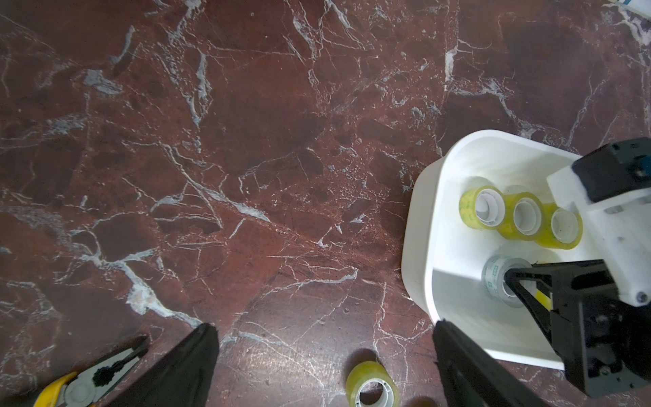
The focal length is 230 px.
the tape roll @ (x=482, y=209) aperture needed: 1.8 in
